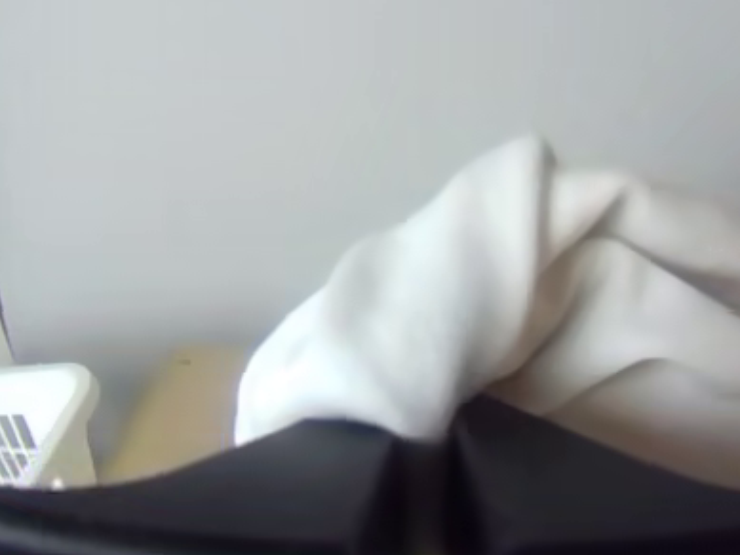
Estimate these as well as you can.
The surface at (567, 466) is at a depth of 6 centimetres.
The surface at (151, 116) sits 74 centimetres from the camera.
The surface at (556, 29) and the surface at (77, 225) differ in depth, and the closer of them is the surface at (556, 29).
The depth of the surface at (151, 282) is 83 centimetres.
Of the surface at (497, 333) and the surface at (368, 185), the one sitting further away is the surface at (368, 185).
